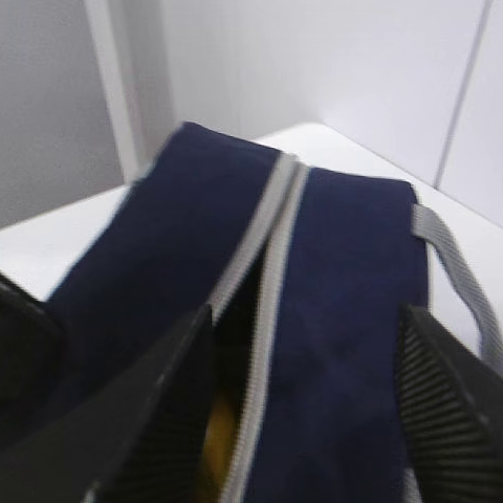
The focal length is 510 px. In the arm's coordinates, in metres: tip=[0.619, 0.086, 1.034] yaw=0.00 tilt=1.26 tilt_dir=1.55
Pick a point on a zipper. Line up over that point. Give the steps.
Zipper: pixel (281, 235)
Going straight down, the gripper lands at: (287, 457)
Error right in the image ≈ -0.005 m
Error up in the image ≈ 0.078 m
Image right, in the arm's axes = (cos(yaw), sin(yaw)) = (cos(0.00), sin(0.00)) = (1.000, 0.000)
Image up, in the arm's axes = (-sin(yaw), cos(yaw)) = (0.000, 1.000)
Move = error right × image right + error up × image up = -0.005 × (1.000, 0.000) + 0.078 × (0.000, 1.000) = (-0.005, 0.078) m
Target = tip + move = (0.619, 0.086) + (-0.005, 0.078) = (0.614, 0.164) m
Length of the move = √((-0.005)² + 0.078²) = 0.078 m
Lined up before the move (within 0.02 m)? 0.078 ≥ 0.02, so no
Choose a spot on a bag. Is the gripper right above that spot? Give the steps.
Bag: pixel (271, 262)
Going straight down, the gripper lands at: (287, 457)
Error right in the image ≈ -0.008 m
Error up in the image ≈ 0.066 m
Image right, in the arm's axes = (cos(yaw), sin(yaw)) = (cos(0.00), sin(0.00)) = (1.000, 0.000)
Image up, in the arm's axes = (-sin(yaw), cos(yaw)) = (0.000, 1.000)
Move = error right × image right + error up × image up = -0.008 × (1.000, 0.000) + 0.066 × (0.000, 1.000) = (-0.008, 0.066) m
Target = tip + move = (0.619, 0.086) + (-0.008, 0.066) = (0.611, 0.152) m
Length of the move = √((-0.008)² + 0.066²) = 0.066 m
Lined up (within 0.02 m)? 0.066 ≥ 0.02, so no
